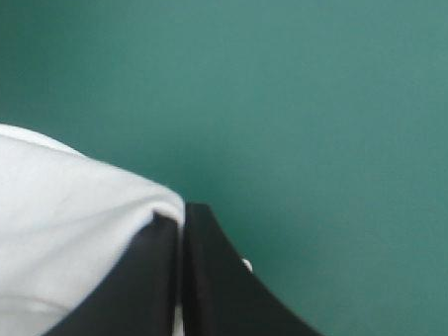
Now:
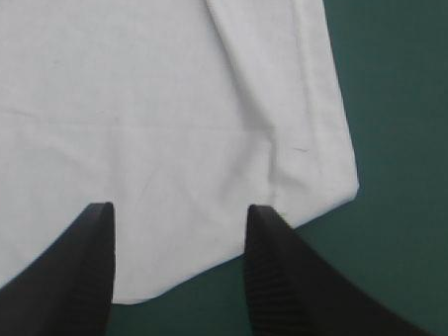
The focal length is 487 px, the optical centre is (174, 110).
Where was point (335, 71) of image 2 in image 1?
out of view
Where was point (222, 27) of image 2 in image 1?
out of view
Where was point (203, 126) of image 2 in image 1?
out of view
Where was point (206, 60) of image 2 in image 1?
out of view
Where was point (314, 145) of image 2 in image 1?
out of view
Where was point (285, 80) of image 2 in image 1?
out of view
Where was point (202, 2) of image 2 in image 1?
out of view
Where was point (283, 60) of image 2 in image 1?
out of view
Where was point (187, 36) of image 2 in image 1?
out of view
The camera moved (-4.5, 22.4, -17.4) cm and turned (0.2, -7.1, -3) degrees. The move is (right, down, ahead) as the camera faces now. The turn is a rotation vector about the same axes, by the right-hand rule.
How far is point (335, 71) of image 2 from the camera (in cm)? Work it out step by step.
Match in image 1: out of view, so can't triangulate
Depth by eye ≈ 34.8 cm
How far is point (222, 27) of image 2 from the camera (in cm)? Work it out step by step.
Match in image 1: out of view, so can't triangulate
Depth by eye ≈ 36.2 cm
